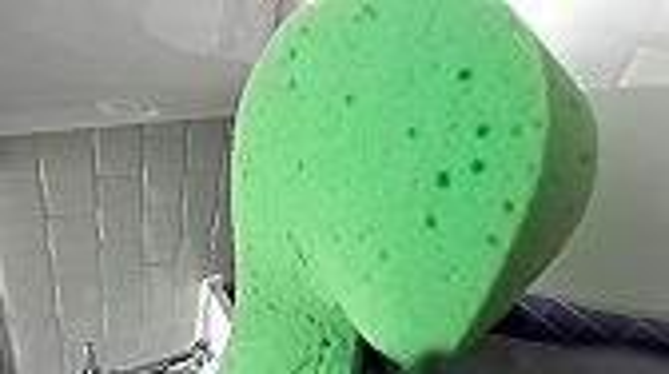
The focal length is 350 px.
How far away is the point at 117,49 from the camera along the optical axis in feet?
1.568

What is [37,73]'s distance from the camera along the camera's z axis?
449 mm

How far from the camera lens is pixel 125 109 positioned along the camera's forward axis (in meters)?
0.520

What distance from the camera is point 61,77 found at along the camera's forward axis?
466 mm

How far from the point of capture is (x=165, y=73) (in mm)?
518

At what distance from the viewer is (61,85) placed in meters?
0.469

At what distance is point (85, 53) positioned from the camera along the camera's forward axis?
465 millimetres

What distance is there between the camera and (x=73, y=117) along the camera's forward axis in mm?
496
